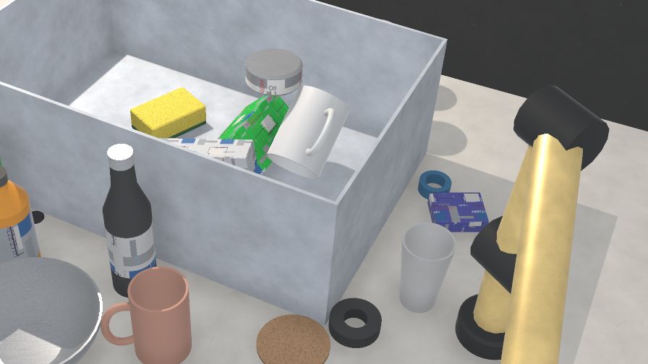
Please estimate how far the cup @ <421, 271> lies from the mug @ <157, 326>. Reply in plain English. The distance separating the cup @ <421, 271> and the mug @ <157, 326> is roughly 34 centimeters.
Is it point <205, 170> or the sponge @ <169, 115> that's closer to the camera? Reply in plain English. Between point <205, 170> and the sponge @ <169, 115>, the lens is nearest to point <205, 170>.
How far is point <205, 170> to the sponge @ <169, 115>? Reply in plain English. Point <205, 170> and the sponge @ <169, 115> are 36 centimeters apart.
